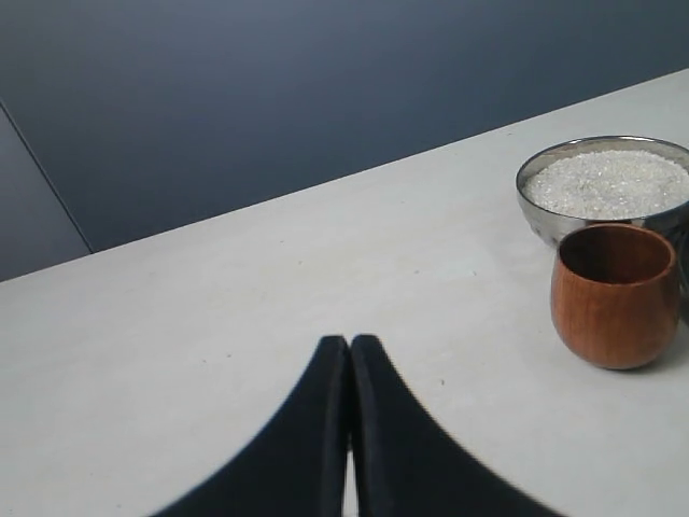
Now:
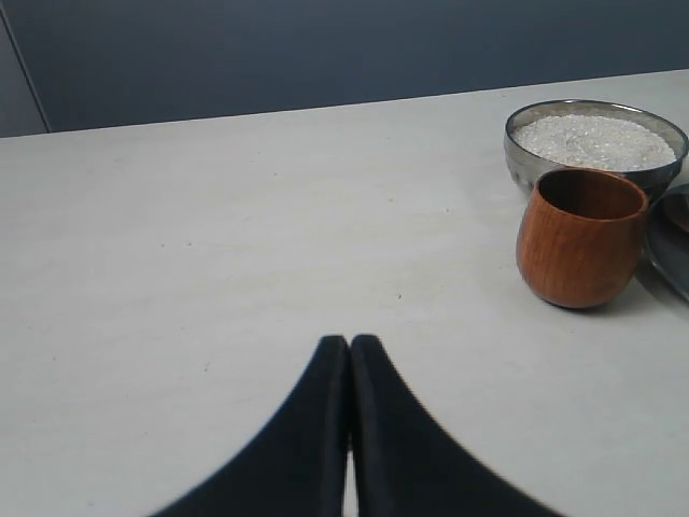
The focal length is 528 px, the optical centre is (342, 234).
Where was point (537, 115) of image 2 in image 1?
[547, 159]
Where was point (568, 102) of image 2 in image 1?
[575, 142]
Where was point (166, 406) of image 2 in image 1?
out of view
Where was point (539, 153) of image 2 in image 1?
[555, 207]
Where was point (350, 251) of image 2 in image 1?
[385, 337]
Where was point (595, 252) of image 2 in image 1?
[632, 316]
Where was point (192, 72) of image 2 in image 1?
[207, 163]
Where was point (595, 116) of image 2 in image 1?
[606, 151]
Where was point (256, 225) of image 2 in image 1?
[290, 323]
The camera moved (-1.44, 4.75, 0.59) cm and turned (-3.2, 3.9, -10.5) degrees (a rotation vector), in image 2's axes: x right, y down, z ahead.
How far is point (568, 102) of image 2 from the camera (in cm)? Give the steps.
In image 1: (575, 142)
Lens distortion: small
Corrected for the turn = (575, 142) rotated by (3.2, -3.9, 10.5) degrees = (550, 155)
Disparity in y = 155 − 102 = 53 px
Pixels from centre = 155 − 234 = -79 px
Depth = (focal length × move down − pixels from centre × move ahead) ÷ disparity = (528 × 4.75 − (-79) × 0.59) ÷ 53 = (2508 − (-46.61)) ÷ 53 = 2554.61 ÷ 53 = 48.2 cm
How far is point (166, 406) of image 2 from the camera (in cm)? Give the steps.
In image 1: out of view, so can't triangulate
Depth ≈ 30.8 cm
